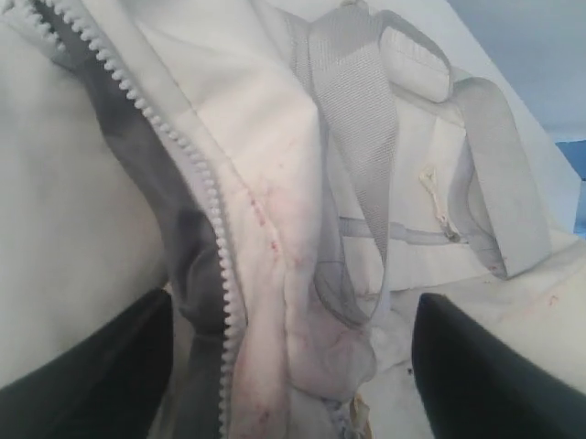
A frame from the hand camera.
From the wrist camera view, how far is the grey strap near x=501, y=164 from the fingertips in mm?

305

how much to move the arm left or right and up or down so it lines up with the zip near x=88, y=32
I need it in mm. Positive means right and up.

-65, +71

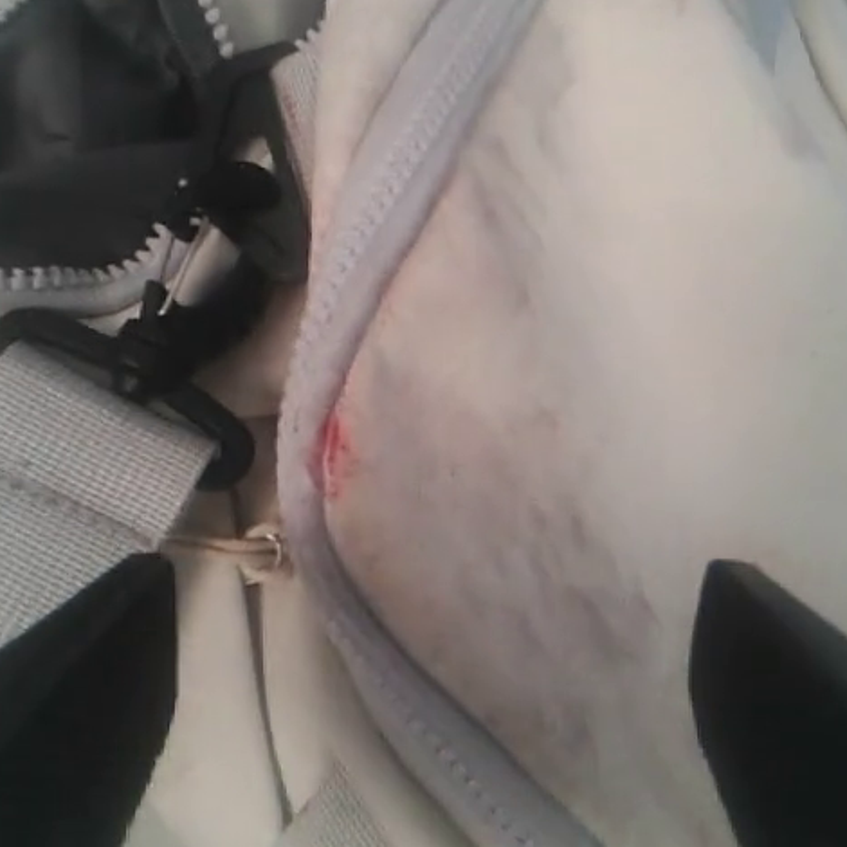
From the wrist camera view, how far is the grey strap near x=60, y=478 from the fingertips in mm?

78

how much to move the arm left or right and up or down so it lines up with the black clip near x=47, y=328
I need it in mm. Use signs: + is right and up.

-71, +23

